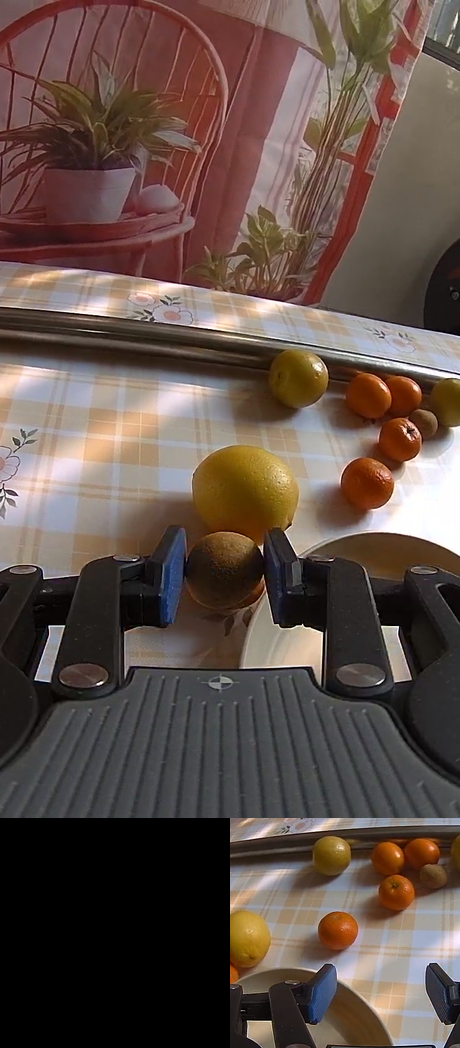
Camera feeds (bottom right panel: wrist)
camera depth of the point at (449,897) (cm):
27.3
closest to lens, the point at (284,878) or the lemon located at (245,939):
lemon located at (245,939)
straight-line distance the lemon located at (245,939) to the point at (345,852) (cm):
14.8
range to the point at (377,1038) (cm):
19.8
